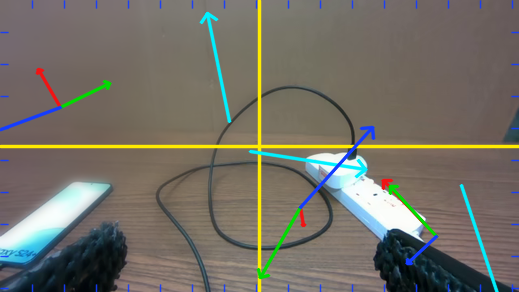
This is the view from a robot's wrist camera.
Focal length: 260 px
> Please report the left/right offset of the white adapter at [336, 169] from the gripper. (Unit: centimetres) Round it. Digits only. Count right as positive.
11
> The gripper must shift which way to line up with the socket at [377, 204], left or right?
right
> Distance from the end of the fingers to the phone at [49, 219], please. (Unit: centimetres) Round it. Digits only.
40
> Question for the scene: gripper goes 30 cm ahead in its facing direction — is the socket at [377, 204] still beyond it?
no
